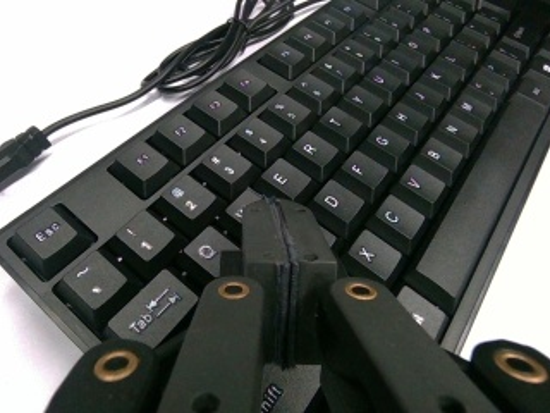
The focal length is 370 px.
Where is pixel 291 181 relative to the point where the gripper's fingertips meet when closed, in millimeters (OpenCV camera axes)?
(6, -16, 17)

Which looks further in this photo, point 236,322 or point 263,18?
point 263,18

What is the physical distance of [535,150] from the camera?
0.557ft

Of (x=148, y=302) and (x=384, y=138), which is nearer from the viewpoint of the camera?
(x=148, y=302)

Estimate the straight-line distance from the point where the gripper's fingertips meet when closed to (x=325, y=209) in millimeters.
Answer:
23

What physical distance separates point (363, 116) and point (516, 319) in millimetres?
92

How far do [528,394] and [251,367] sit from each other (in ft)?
0.117

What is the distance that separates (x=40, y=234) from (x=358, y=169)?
0.108 meters

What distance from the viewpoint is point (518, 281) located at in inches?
5.77

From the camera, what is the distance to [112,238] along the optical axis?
0.110m

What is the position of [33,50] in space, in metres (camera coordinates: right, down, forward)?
(-0.125, -0.081, 0.181)

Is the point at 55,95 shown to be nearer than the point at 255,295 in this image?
No

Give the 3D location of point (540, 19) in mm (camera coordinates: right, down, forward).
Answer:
(152, -108, 229)

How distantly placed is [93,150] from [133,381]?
4.96 inches

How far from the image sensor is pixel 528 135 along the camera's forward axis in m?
0.169

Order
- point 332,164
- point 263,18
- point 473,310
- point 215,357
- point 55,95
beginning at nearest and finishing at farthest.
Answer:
point 215,357 → point 473,310 → point 332,164 → point 55,95 → point 263,18

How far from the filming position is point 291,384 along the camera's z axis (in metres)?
0.091

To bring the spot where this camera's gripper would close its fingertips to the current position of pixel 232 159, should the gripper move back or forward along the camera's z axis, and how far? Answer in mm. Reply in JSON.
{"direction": "forward", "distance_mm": 18}

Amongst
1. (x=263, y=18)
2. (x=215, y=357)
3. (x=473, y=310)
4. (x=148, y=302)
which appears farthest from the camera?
(x=263, y=18)

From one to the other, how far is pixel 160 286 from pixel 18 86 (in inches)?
5.31

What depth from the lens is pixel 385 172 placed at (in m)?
0.141

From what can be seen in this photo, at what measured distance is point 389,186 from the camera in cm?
14.6

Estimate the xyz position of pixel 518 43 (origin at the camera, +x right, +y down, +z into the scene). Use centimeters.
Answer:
(12.8, -8.6, 20.9)

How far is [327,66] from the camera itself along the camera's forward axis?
0.559ft

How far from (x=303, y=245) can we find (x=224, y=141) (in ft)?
0.237

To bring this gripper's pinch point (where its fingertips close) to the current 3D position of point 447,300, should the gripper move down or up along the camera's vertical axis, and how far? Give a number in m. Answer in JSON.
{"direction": "down", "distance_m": 0.021}

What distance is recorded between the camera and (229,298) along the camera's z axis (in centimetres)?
6.4
